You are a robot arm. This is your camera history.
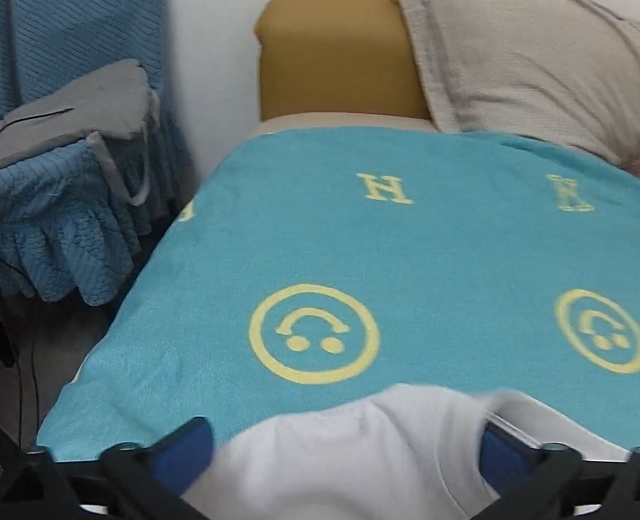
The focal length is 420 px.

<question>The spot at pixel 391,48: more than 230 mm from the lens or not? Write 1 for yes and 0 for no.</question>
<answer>1</answer>
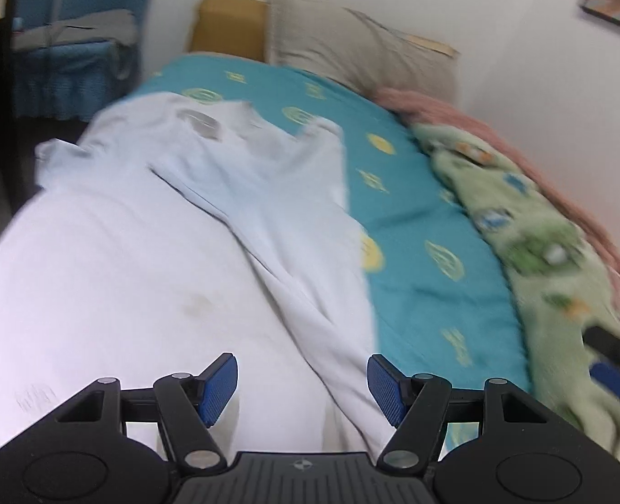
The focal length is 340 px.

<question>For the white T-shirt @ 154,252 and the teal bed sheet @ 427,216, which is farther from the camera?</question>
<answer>My answer is the teal bed sheet.</answer>
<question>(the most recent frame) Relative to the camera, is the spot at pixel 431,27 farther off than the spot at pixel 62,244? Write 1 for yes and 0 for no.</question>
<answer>1</answer>
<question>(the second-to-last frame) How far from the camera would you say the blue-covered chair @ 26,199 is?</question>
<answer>The camera is 459 mm from the blue-covered chair @ 26,199.</answer>
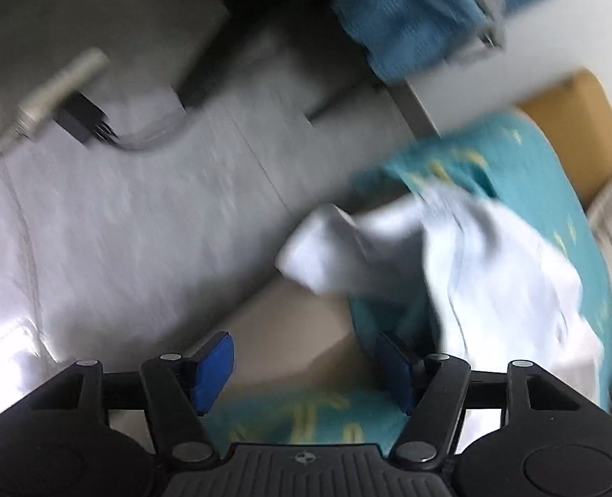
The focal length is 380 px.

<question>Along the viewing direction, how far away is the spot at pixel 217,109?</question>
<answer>About 632 mm.</answer>
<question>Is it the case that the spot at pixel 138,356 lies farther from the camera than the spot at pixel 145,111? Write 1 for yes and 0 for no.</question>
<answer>0</answer>
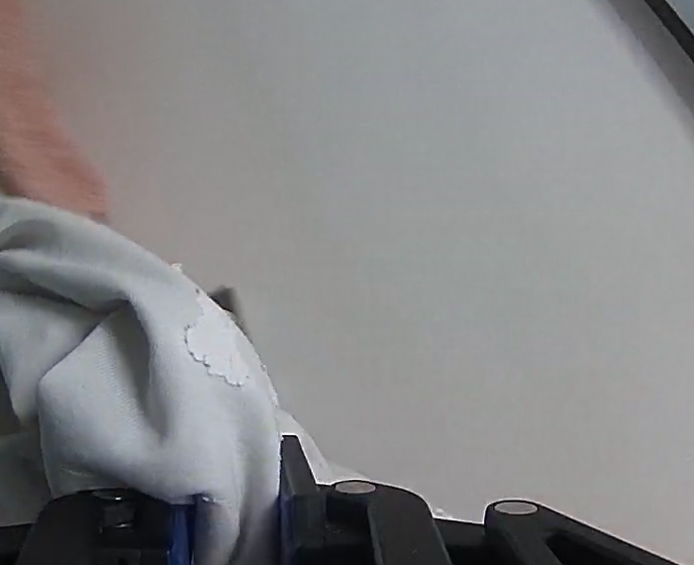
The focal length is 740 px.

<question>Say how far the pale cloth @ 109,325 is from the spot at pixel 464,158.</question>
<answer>It's about 601 mm.</answer>
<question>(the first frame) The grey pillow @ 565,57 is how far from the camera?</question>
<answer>Roughly 453 mm from the viewpoint.</answer>
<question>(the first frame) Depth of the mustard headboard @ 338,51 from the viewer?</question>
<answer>Maybe 573 mm.</answer>
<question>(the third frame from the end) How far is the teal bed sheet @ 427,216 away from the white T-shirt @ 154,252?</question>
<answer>My estimate is 475 mm.</answer>
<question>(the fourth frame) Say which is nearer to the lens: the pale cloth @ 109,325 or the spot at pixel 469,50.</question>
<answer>The pale cloth @ 109,325, it seems.</answer>
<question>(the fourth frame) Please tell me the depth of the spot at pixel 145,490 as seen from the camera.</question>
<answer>Roughly 104 mm.</answer>
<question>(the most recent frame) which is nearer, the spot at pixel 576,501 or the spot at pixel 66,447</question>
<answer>The spot at pixel 66,447 is closest.</answer>
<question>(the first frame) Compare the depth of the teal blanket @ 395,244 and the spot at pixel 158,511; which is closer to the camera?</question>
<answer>Should be the spot at pixel 158,511.</answer>
